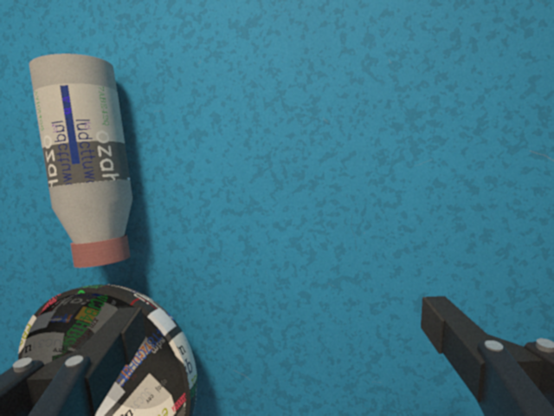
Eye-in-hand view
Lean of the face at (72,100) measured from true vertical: 58 degrees
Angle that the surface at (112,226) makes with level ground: 70 degrees
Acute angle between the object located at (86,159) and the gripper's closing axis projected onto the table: 85 degrees
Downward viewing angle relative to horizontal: 76 degrees
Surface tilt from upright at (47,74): 87 degrees
